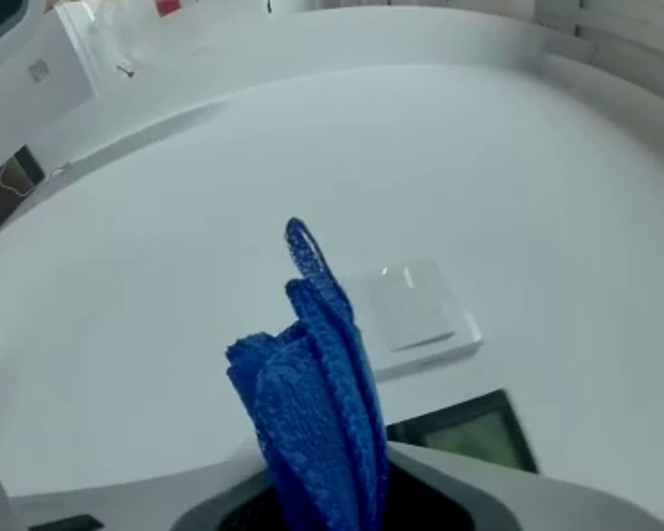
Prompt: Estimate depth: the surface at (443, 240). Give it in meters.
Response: Its depth is about 0.234m.

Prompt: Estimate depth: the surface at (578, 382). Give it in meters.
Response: Its depth is about 0.126m.

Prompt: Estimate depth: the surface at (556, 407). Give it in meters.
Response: Its depth is about 0.119m.

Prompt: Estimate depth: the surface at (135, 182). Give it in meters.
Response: Its depth is about 0.465m.

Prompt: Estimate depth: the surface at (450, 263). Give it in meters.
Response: Its depth is about 0.213m.

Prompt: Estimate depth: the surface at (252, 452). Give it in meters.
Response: Its depth is about 0.133m.

